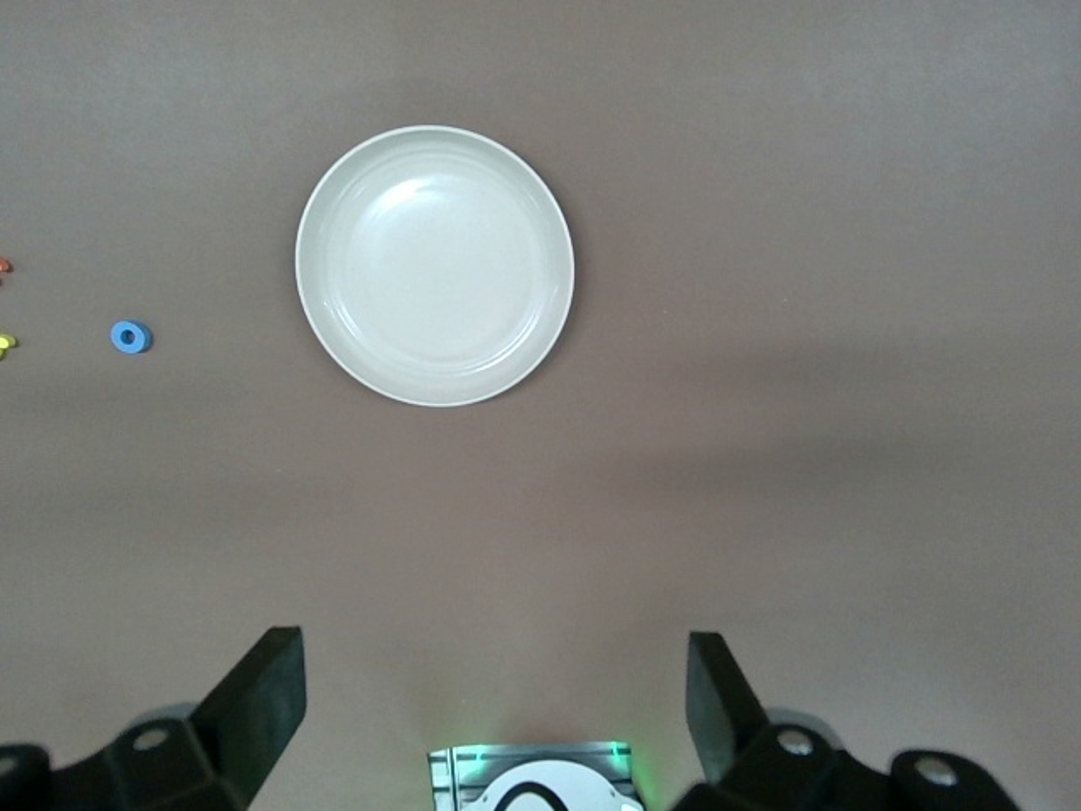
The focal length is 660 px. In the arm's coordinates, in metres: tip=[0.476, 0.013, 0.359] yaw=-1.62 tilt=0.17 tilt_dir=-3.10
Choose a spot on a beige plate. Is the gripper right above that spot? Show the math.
Beige plate: pixel (436, 267)
Spot straight below the gripper: (518, 359)
Gap right in the image ≈ -0.060 m
Gap up in the image ≈ 0.068 m
Image right, in the arm's axes = (cos(yaw), sin(yaw)) = (cos(-1.62), sin(-1.62)) = (-0.049, -0.999)
Image up, in the arm's axes = (-sin(yaw), cos(yaw)) = (0.999, -0.049)
Move = gap right * image right + gap up * image up = -0.060 * (-0.049, -0.999) + 0.068 * (0.999, -0.049) = (0.071, 0.057) m
New position = tip + move = (0.476, 0.013) + (0.071, 0.057) = (0.547, 0.070) m
Length of the move = sqrt(0.071^2 + 0.057^2) = 0.091 m
Lined up (within 0.02 m)? 0.091 >= 0.02, so no
